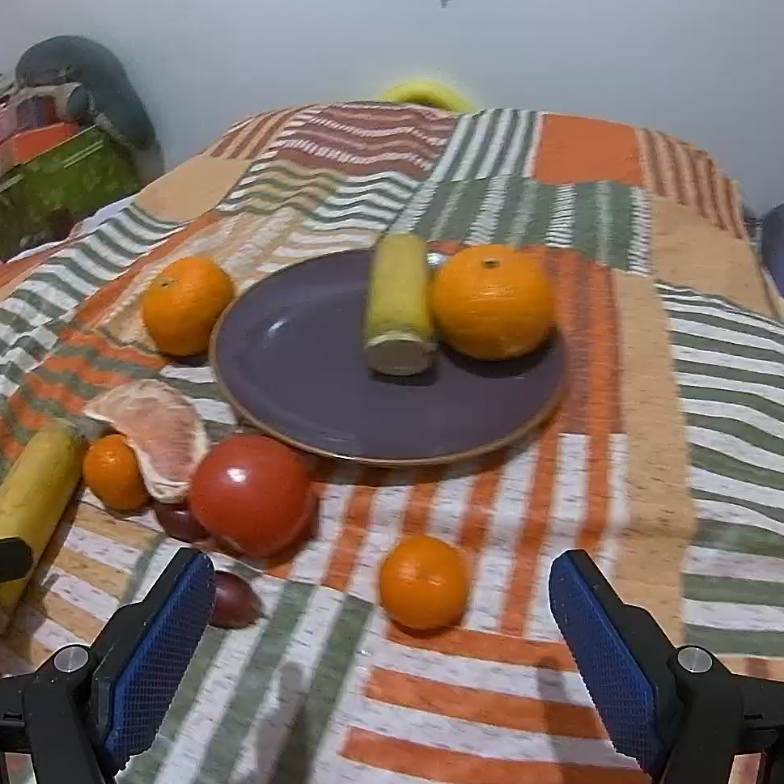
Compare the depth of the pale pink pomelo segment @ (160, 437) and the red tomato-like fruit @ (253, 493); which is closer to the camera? red tomato-like fruit
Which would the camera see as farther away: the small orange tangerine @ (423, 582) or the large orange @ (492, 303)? large orange
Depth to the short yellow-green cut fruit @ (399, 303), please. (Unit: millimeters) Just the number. 253
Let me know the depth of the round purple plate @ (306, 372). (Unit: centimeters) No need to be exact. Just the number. 26
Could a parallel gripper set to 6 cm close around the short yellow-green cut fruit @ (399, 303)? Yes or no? Yes.
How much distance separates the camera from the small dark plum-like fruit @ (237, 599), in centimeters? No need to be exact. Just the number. 17
